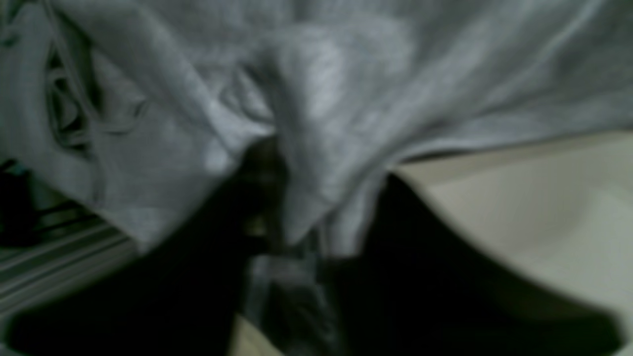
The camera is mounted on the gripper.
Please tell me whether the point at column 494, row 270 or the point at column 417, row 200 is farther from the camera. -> point at column 417, row 200
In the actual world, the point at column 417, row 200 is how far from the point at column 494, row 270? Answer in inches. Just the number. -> 1.1
